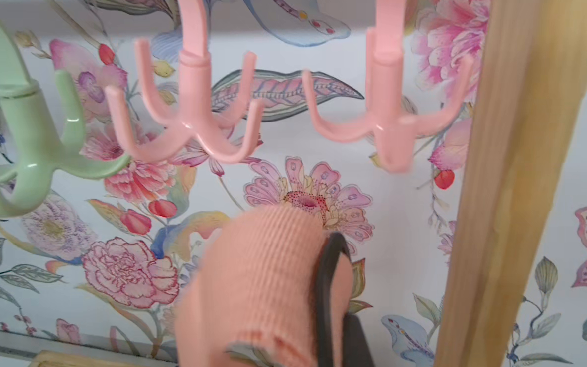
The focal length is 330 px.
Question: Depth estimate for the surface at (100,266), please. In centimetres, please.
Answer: Maybe 53.0 centimetres.

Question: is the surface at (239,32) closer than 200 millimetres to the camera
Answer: no

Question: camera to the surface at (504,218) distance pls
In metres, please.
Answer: That's 0.109 metres.

